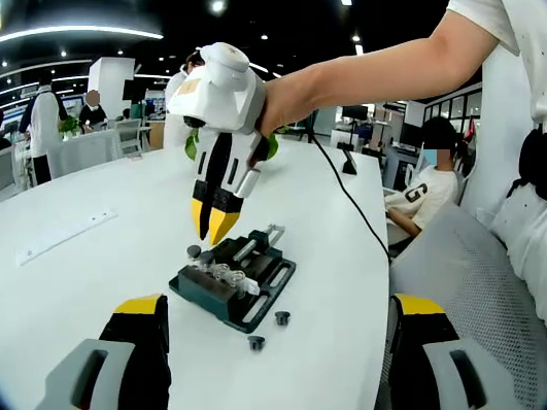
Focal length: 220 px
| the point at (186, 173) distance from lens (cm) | 77 |
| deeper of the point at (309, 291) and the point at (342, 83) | point at (309, 291) |
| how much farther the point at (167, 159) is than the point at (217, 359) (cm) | 77 |
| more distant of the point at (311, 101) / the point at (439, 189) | point at (439, 189) |
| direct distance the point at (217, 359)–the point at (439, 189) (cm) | 101 |
